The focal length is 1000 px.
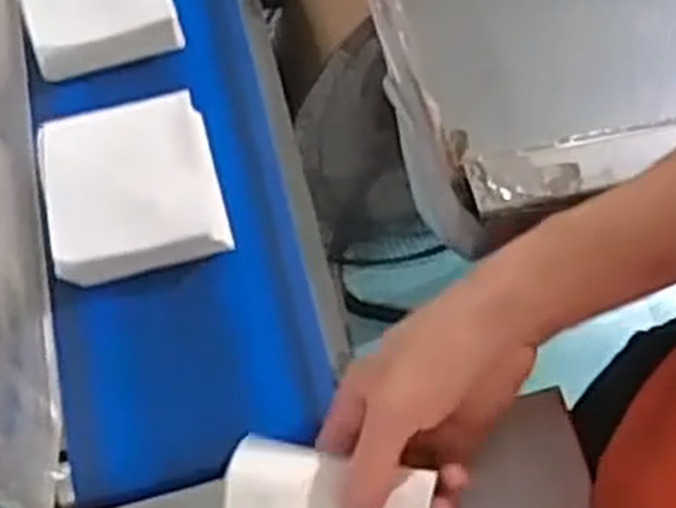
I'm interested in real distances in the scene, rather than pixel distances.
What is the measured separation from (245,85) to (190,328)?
17.5cm

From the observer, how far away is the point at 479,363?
46.4 cm

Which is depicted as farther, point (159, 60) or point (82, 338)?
point (159, 60)

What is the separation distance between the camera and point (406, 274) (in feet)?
4.80

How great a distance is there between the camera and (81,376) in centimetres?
56.8

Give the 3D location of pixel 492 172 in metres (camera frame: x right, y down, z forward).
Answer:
(0.080, -0.042, 0.513)

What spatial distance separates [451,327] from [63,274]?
0.763 ft

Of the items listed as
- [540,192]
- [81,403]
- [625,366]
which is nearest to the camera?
[540,192]

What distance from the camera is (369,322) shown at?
149.4 centimetres

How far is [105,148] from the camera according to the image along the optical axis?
596 mm

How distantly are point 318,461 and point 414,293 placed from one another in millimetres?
1010

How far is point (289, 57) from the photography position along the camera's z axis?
739 mm

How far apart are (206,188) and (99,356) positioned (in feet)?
0.37

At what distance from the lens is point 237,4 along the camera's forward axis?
2.261ft

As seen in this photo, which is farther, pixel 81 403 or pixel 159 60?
pixel 159 60

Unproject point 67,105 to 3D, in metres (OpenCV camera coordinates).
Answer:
(-0.175, -0.096, 0.657)

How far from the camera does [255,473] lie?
0.47 metres

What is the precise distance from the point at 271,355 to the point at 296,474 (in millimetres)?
130

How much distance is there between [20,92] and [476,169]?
0.30 meters

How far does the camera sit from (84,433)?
0.56 meters

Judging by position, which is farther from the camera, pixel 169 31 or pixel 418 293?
pixel 418 293

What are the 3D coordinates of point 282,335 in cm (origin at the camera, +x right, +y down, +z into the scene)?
(-3.3, 4.8, 59.9)

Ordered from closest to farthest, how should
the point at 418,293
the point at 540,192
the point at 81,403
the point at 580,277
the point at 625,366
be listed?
the point at 580,277
the point at 540,192
the point at 81,403
the point at 625,366
the point at 418,293
